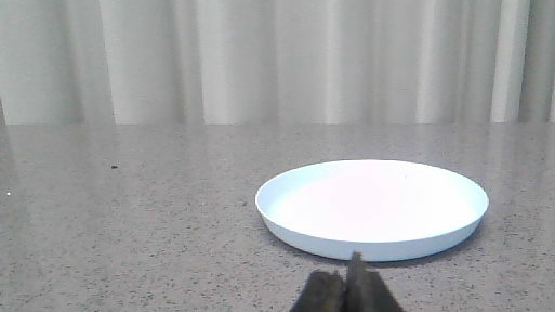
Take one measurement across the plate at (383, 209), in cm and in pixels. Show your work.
Physical span ≈ 17.4 cm
Edge pixels: (259, 210), (485, 210)
Span in the image = 485 − 259 = 226 px
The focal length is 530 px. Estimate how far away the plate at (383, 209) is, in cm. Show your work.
Distance = focal length × physical span / span in the image = 530 × 17.4 / 226 = 40.8 cm
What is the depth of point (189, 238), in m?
0.397
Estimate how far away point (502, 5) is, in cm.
73.0
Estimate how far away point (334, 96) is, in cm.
75.3
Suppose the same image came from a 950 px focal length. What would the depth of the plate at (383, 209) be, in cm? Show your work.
Distance = focal length × physical span / span in the image = 950 × 17.4 / 226 = 73.1 cm
